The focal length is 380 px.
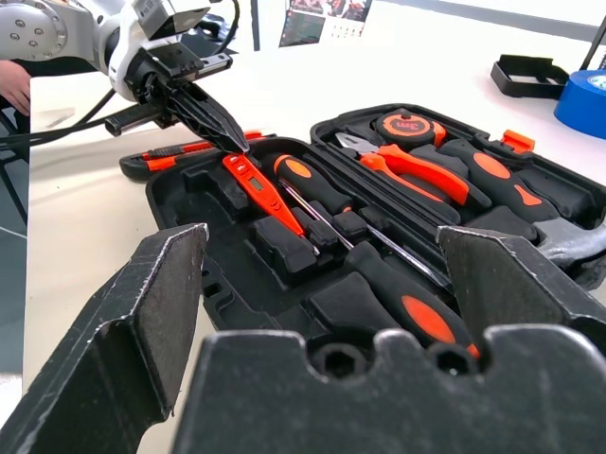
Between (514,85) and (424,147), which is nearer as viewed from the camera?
(424,147)

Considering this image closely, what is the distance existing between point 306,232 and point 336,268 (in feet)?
0.106

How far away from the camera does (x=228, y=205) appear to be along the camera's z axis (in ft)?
0.910

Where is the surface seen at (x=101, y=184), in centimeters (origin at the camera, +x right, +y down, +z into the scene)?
(-17.2, -3.3, 32.1)

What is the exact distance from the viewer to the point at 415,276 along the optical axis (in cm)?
21.9

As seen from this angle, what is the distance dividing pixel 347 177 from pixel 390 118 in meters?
0.124

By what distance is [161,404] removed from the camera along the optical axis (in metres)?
0.068

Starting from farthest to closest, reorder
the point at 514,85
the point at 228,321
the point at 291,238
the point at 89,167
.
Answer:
the point at 514,85 → the point at 89,167 → the point at 291,238 → the point at 228,321

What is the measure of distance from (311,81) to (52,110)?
339 millimetres

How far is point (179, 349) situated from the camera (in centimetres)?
7.6

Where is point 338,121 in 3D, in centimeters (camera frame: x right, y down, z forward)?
(3.7, -10.0, 36.7)

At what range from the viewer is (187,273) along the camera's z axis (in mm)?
86

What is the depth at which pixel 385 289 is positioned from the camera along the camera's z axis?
20.2 centimetres

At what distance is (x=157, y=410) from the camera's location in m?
0.067

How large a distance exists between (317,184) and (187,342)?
8.34 inches

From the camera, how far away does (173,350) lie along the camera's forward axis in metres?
0.073

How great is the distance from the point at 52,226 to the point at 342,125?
0.265 m

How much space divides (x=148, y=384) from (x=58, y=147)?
39.5 cm

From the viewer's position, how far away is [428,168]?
294 millimetres

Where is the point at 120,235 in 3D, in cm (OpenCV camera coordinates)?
(-13.2, 0.9, 27.2)

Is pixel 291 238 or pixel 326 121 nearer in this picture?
pixel 291 238

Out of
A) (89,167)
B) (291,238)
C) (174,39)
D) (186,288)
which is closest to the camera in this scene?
(186,288)

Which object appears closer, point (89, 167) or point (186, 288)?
point (186, 288)
